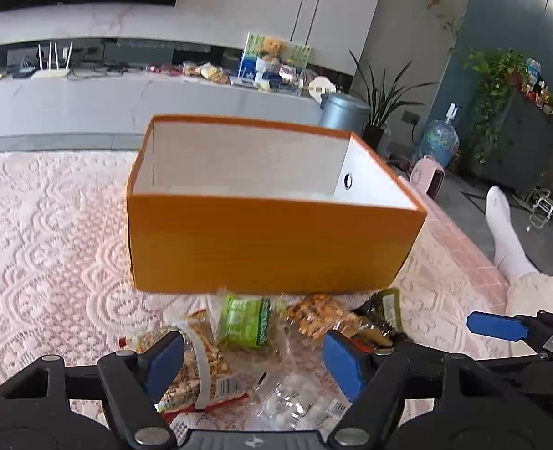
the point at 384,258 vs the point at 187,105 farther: point at 187,105
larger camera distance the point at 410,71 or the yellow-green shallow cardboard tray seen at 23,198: No yellow-green shallow cardboard tray visible
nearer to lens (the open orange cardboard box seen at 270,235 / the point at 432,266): open orange cardboard box seen at 270,235
